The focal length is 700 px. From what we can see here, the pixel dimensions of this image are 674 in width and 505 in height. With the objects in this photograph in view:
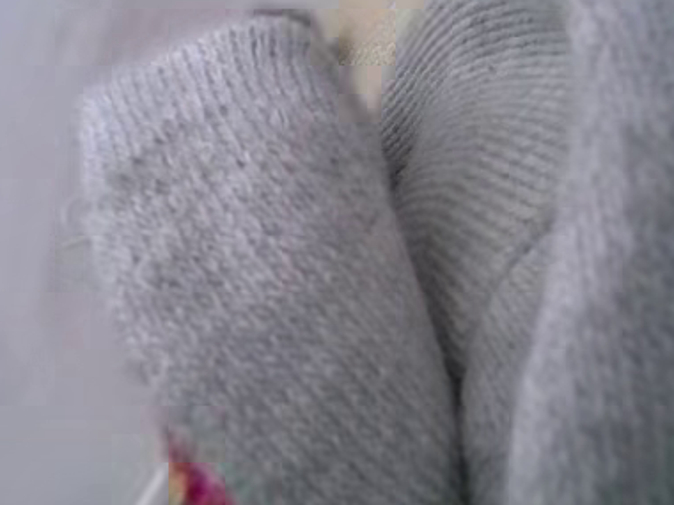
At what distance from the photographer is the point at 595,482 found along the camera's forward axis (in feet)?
0.238

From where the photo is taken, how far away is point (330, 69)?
0.226 feet

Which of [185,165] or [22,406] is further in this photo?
[22,406]

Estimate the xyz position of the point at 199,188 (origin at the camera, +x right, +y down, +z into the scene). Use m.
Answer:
(-0.012, -0.005, 0.060)

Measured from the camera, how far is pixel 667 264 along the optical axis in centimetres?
7.3

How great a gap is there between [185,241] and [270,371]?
0.013 metres

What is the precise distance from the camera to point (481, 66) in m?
0.074

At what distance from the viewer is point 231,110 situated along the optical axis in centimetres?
6.3

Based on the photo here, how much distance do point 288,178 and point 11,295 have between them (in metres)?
0.600

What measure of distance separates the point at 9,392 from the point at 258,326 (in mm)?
627

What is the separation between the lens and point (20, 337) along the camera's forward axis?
608mm

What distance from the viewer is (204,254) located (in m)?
0.059

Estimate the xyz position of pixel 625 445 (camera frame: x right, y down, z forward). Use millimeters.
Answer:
(31, 21, 73)

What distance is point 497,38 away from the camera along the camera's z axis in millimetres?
72

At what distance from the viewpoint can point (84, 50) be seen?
0.605 metres

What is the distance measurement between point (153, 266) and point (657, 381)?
0.053 m

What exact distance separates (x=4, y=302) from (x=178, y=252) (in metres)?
0.595

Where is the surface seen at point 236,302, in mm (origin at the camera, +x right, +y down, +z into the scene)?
(-8, 4, 58)
